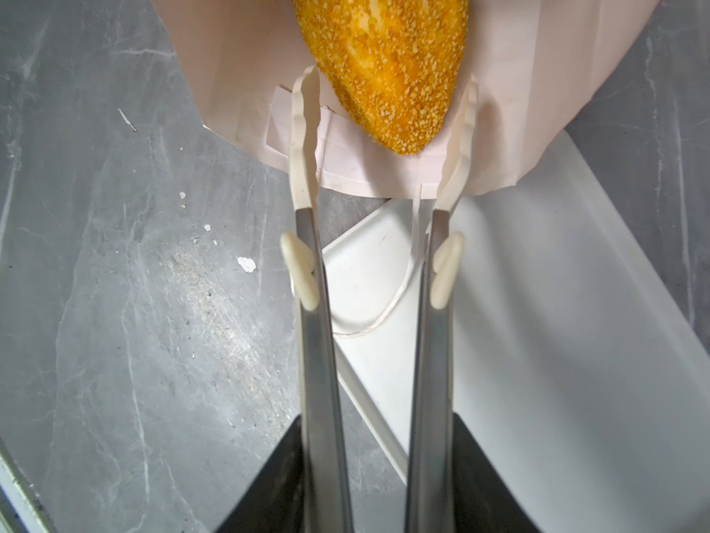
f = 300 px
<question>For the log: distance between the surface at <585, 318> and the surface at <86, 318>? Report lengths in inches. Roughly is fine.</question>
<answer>14</answer>
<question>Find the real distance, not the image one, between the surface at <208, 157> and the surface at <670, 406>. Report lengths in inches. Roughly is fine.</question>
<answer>15</answer>
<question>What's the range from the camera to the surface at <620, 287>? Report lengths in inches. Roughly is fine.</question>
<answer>8</answer>
